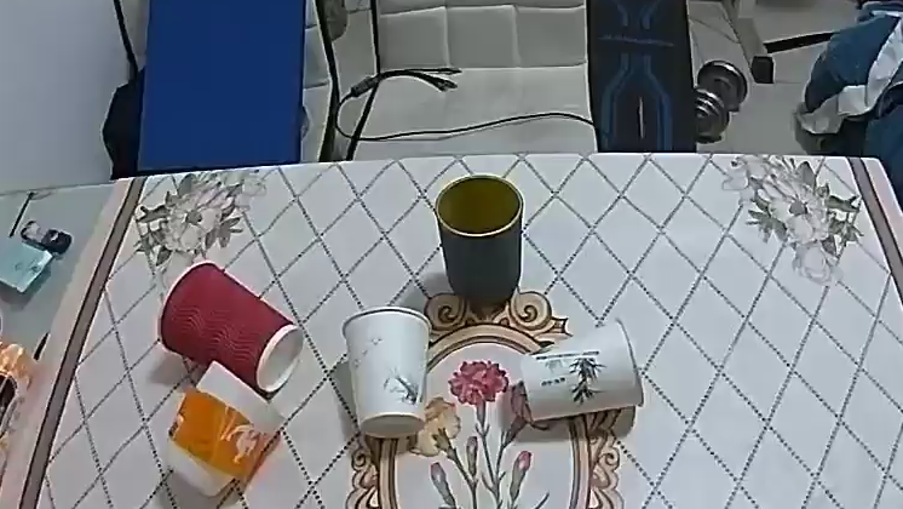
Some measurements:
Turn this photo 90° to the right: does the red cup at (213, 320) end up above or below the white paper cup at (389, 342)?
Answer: above
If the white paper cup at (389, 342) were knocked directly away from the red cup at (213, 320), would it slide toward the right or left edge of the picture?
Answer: right
